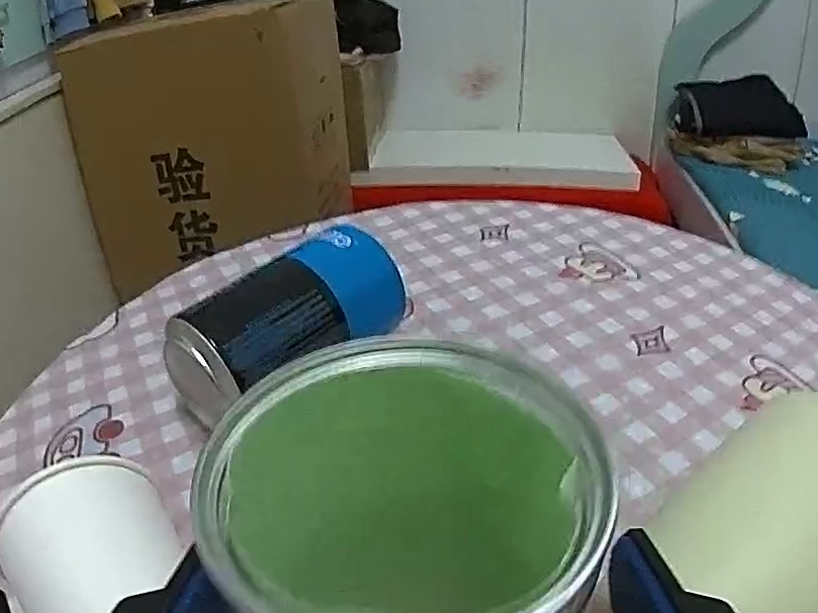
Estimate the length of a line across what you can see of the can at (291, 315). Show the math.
Physical size ≈ 12.2 cm
Endpoints: (171, 379), (393, 261)
Size in pixels = √((393 − 171)² + (379 − 261)²) = 251 px
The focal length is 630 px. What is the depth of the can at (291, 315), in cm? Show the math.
Depth = focal length × physical size ÷ size in pixels = 630 × 12.2 ÷ 251 = 30.6 cm
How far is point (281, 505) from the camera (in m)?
0.100
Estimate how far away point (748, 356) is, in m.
0.320
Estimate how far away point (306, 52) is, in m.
0.928
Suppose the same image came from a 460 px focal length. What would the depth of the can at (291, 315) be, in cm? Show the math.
Depth = focal length × physical size ÷ size in pixels = 460 × 12.2 ÷ 251 = 22.4 cm
